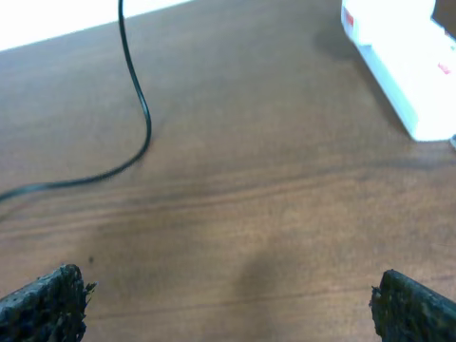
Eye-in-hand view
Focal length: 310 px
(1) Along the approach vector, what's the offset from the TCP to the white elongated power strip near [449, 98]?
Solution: I'd say 143 mm.
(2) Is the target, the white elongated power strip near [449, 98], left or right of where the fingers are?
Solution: From what I can see, right.
